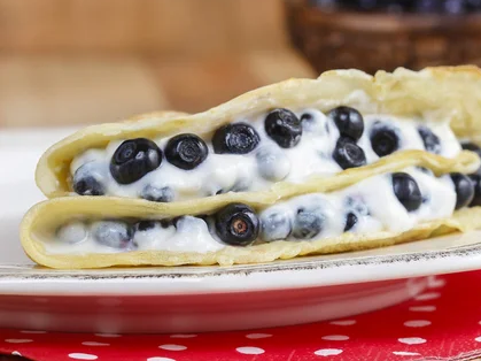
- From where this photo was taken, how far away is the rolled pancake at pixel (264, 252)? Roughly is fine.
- 0.41m.
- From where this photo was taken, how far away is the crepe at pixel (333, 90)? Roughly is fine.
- 0.43m.
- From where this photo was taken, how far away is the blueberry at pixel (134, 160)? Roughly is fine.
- 0.41m.
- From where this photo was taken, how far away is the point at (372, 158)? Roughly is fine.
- 0.44m.
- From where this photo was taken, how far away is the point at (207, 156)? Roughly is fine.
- 0.41m.
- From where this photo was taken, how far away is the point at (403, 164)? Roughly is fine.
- 0.43m.
